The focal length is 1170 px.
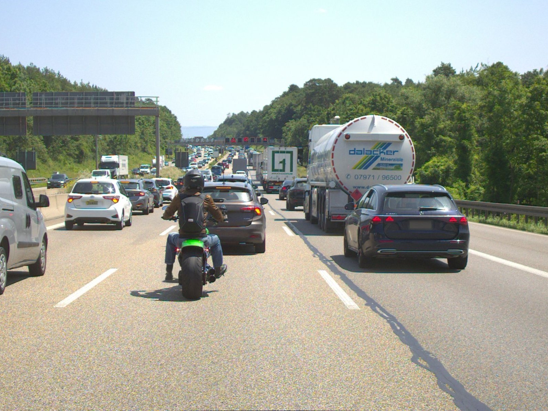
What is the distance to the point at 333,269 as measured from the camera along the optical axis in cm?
2002

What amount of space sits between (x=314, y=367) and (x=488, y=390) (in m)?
1.56

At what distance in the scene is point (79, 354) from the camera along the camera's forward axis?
1023 centimetres

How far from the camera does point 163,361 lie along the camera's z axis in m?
9.94

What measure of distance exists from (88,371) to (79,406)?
1.49 m

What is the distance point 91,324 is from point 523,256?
1361 cm

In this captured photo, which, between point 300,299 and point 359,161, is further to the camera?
point 359,161

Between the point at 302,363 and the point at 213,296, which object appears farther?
the point at 213,296

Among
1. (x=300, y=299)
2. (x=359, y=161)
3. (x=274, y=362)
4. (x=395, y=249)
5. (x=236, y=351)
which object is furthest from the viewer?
(x=359, y=161)

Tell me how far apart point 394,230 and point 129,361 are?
1020 centimetres

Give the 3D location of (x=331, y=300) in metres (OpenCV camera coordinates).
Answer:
(0.74, 1.21, 15.14)

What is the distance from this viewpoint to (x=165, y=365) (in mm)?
9558

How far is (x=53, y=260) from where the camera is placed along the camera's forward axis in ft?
70.7

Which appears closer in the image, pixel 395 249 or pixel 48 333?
pixel 48 333

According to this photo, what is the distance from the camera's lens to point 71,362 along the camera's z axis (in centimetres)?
980

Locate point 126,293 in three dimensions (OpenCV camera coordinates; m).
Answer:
(-1.96, 1.16, 15.62)

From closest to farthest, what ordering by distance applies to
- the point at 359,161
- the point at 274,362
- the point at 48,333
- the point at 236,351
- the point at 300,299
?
1. the point at 274,362
2. the point at 236,351
3. the point at 48,333
4. the point at 300,299
5. the point at 359,161

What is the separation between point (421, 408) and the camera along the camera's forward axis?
8.01 m

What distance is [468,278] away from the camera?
18.7 m

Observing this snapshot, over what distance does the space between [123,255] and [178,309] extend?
9319mm

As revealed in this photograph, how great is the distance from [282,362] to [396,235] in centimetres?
988

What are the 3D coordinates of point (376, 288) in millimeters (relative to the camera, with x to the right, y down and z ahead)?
(1465, 1185, 16779)

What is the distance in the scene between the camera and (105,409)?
7788 mm
